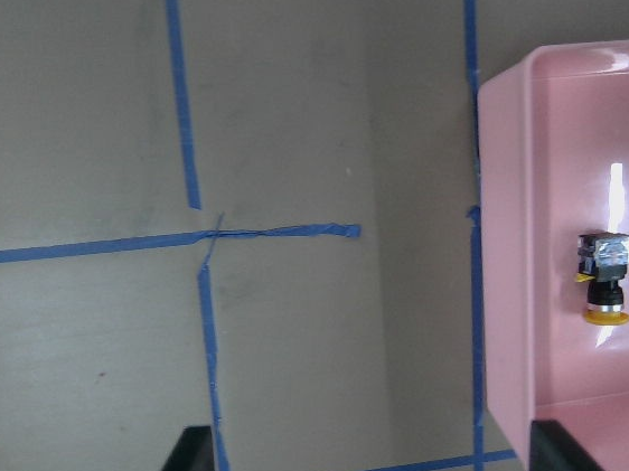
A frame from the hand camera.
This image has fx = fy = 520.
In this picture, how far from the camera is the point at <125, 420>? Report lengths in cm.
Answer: 44.7 centimeters.
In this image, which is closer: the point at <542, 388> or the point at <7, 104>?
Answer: The point at <7, 104>.
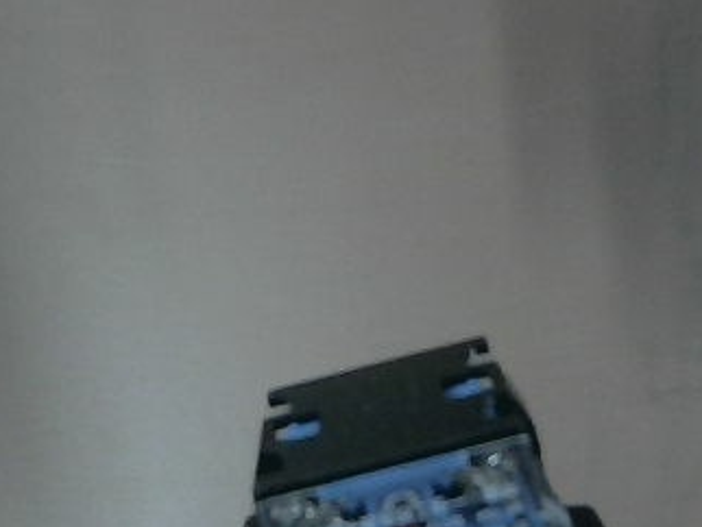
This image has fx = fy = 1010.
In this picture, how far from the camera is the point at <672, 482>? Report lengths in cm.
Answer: 28.1 centimeters.
